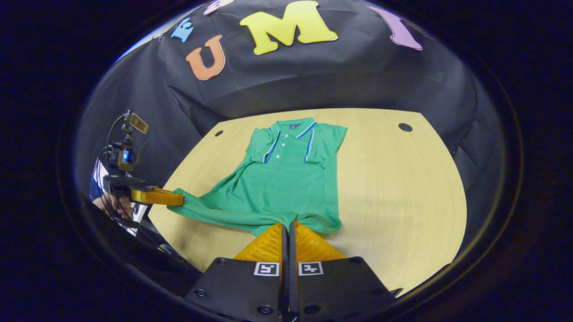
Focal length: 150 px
**Does pixel (360, 179) or pixel (305, 87) sit farther from the camera?**
Pixel (305, 87).

**Does pixel (329, 205) or pixel (211, 81) sit farther from the camera?**
Pixel (211, 81).

**Does pixel (323, 259) or pixel (348, 148) sit farther from the camera?**
Pixel (348, 148).

**Where along the depth axis is pixel (350, 167), counting from the camera? Report lengths in millimeters.**
Around 327 millimeters.

**Pixel (360, 179) to pixel (211, 81), how far? Report lengths in millimeters.**
Around 843 millimeters.

